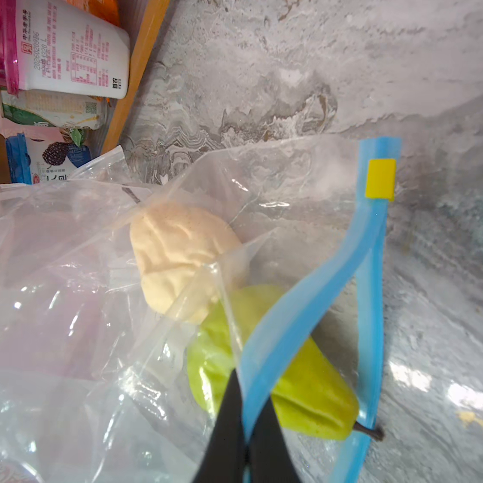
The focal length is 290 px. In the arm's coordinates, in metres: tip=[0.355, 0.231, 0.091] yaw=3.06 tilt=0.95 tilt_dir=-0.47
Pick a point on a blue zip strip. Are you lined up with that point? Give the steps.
Blue zip strip: at (373, 280)
Going straight down, the gripper lands at: (370, 316)
Offset right in the image: about 0.002 m
Offset up in the image: about 0.018 m
Image right, in the arm's axes = (cos(yaw), sin(yaw)) = (cos(3.06), sin(3.06)) = (-0.997, 0.082)
Image up, in the arm's axes = (-sin(yaw), cos(yaw)) = (-0.082, -0.997)
Move = offset right * image right + offset up * image up = 0.002 * (-0.997, 0.082) + 0.018 * (-0.082, -0.997) = (-0.003, -0.018) m
Target = tip + move = (0.355, 0.231) + (-0.003, -0.018) = (0.352, 0.213) m
Distance to move = sqrt((-0.003)^2 + (-0.018)^2) = 0.018 m
Lined up (within 0.02 m)? 0.018 < 0.02, so yes
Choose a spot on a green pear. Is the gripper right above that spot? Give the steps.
Green pear: at (308, 392)
Going straight down, the gripper lands at: (370, 316)
Offset right in the image: about -0.011 m
Offset up in the image: about -0.030 m
Image right, in the arm's axes = (cos(yaw), sin(yaw)) = (cos(3.06), sin(3.06)) = (-0.997, 0.082)
Image up, in the arm's axes = (-sin(yaw), cos(yaw)) = (-0.082, -0.997)
Move = offset right * image right + offset up * image up = -0.011 * (-0.997, 0.082) + (-0.030) * (-0.082, -0.997) = (0.013, 0.029) m
Target = tip + move = (0.355, 0.231) + (0.013, 0.029) = (0.368, 0.260) m
Distance to move = sqrt(0.013^2 + 0.029^2) = 0.032 m
Lined up (within 0.02 m)? 0.032 >= 0.02, so no
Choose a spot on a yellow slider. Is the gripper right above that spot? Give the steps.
Yellow slider: at (380, 178)
Going straight down, the gripper lands at: (370, 316)
Offset right in the image: about 0.009 m
Offset up in the image: about 0.063 m
Image right, in the arm's axes = (cos(yaw), sin(yaw)) = (cos(3.06), sin(3.06)) = (-0.997, 0.082)
Image up, in the arm's axes = (-sin(yaw), cos(yaw)) = (-0.082, -0.997)
Move = offset right * image right + offset up * image up = 0.009 * (-0.997, 0.082) + 0.063 * (-0.082, -0.997) = (-0.014, -0.062) m
Target = tip + move = (0.355, 0.231) + (-0.014, -0.062) = (0.341, 0.169) m
Distance to move = sqrt((-0.014)^2 + (-0.062)^2) = 0.064 m
Lined up (within 0.02 m)? 0.064 >= 0.02, so no
